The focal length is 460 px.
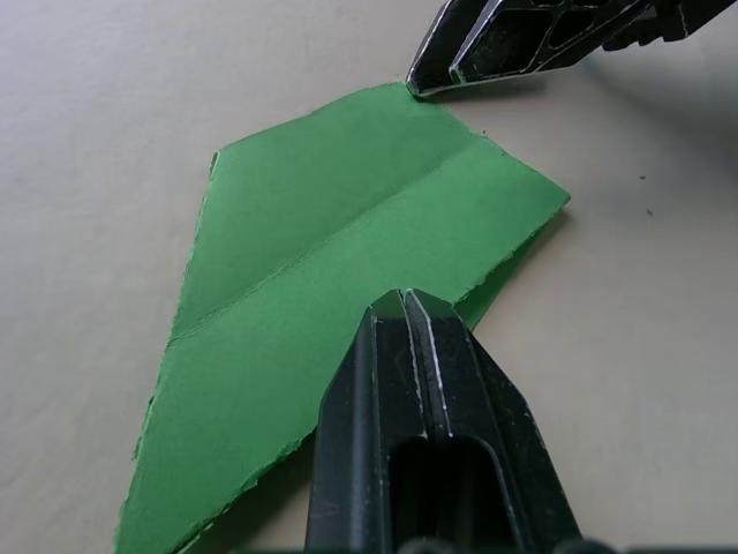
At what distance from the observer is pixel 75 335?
0.099 m

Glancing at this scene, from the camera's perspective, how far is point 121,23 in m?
0.159

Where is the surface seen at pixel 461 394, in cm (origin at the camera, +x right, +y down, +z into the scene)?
(1.3, 1.6, 6.3)

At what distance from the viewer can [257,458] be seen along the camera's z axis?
0.265 feet

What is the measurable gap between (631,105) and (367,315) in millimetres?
144

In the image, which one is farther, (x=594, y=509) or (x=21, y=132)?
(x=21, y=132)

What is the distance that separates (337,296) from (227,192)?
1.63 inches

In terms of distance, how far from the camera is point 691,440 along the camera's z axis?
10.2 cm

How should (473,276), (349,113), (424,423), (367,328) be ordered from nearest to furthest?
(424,423), (367,328), (473,276), (349,113)

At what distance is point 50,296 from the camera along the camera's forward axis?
10.3 centimetres

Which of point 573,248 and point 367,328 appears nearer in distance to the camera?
point 367,328

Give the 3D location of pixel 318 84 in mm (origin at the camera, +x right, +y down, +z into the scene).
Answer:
(-17, -64, 153)

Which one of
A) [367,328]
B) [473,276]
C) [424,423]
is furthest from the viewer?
[473,276]

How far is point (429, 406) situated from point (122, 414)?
6.6cm

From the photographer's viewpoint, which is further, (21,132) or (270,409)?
(21,132)

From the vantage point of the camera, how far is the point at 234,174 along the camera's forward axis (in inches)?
4.77

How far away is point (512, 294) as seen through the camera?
0.386ft

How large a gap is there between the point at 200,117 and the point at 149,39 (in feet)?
0.143

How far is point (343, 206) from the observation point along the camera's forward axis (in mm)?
121

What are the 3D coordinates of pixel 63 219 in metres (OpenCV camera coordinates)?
(-0.078, -0.014, 0.115)

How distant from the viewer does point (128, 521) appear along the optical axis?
0.075 m

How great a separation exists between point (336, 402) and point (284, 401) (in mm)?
24
